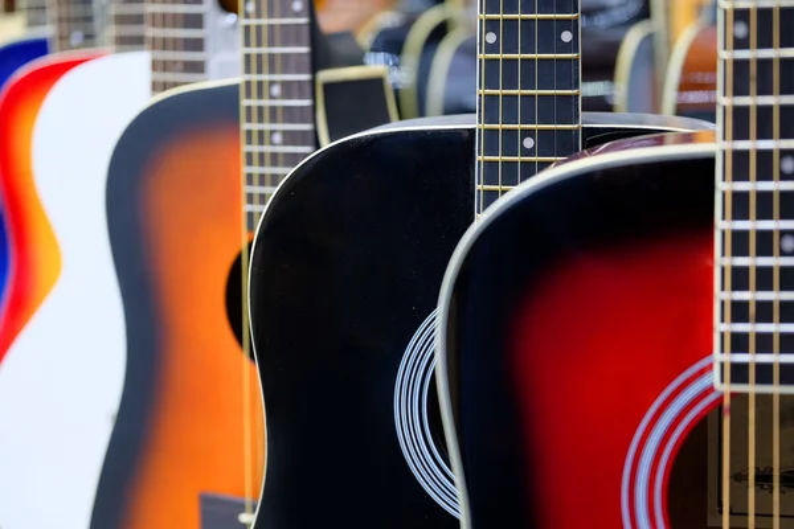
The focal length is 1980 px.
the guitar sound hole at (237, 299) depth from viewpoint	1.346 metres
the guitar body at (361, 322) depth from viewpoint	1.166 metres
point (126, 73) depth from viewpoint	1.510 metres
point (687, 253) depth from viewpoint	0.998 metres
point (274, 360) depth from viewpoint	1.185 metres
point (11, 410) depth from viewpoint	1.486 metres
